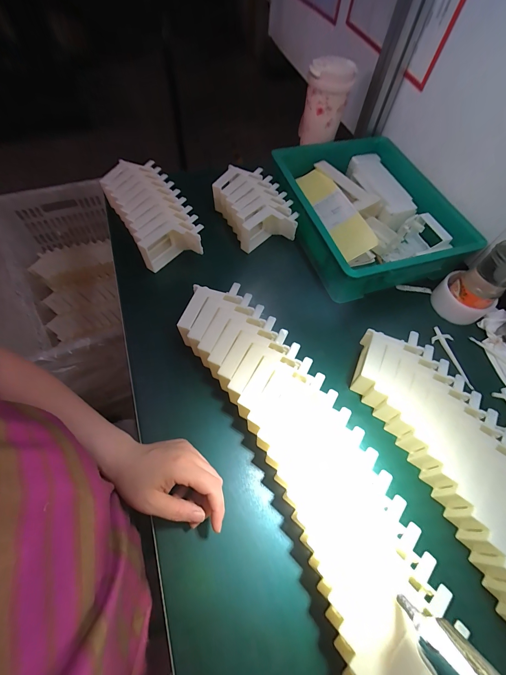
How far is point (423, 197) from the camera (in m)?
0.508
